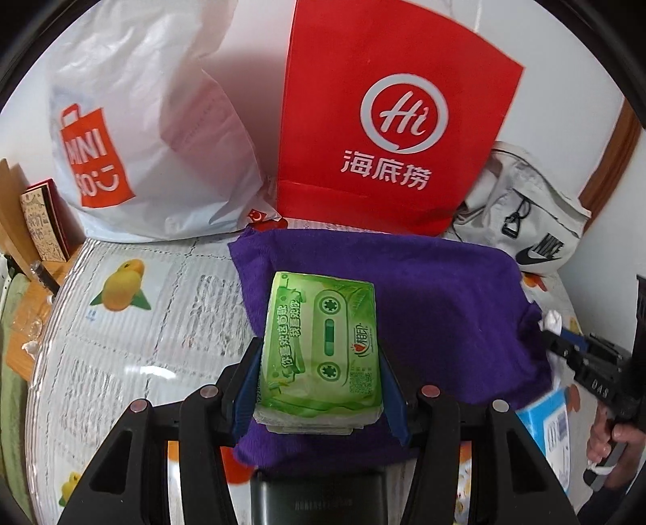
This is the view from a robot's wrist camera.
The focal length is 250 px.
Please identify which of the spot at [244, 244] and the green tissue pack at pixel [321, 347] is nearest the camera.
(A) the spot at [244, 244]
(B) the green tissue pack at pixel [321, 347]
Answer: B
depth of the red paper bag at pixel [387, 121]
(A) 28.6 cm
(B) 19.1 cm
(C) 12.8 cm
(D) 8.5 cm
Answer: B
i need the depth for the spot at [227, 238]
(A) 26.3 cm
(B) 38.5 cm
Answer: A
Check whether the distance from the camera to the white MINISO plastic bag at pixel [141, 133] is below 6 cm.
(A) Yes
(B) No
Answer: B
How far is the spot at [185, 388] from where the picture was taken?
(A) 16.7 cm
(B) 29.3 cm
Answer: A
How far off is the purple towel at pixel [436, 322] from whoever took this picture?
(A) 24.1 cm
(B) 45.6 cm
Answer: A
